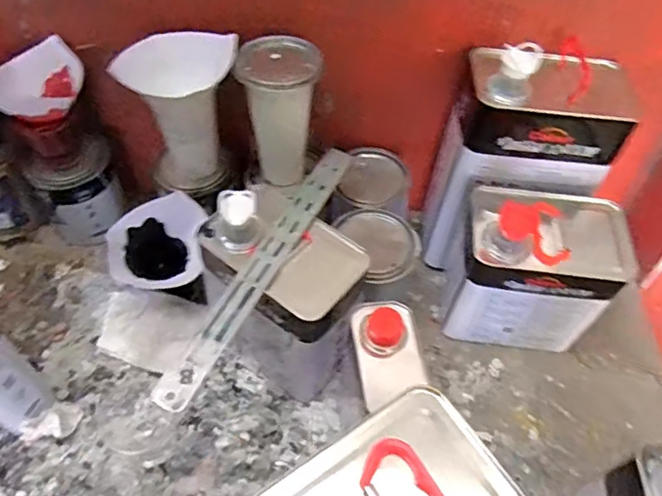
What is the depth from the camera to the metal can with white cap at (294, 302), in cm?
62.5
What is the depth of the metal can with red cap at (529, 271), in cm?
66.9
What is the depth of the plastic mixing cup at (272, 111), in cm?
67.2
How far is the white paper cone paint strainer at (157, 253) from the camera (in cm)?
69.4
